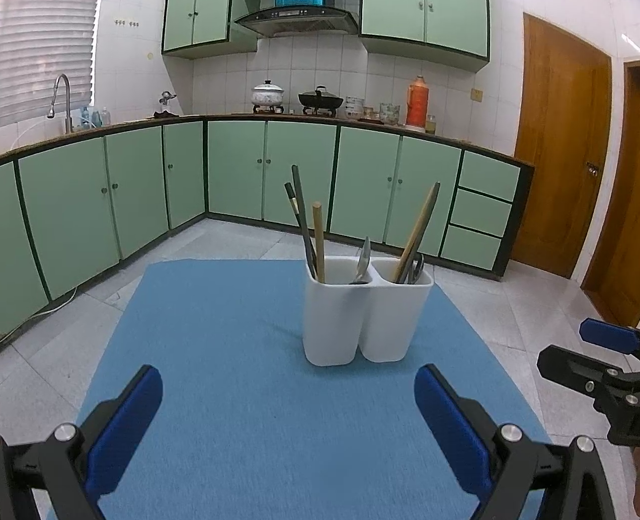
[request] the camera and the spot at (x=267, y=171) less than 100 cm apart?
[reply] no
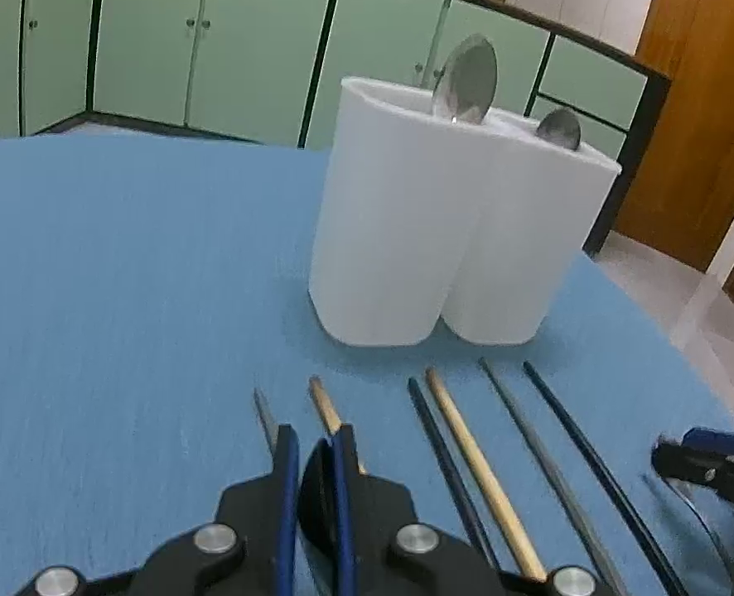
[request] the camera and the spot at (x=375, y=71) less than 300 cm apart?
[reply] yes
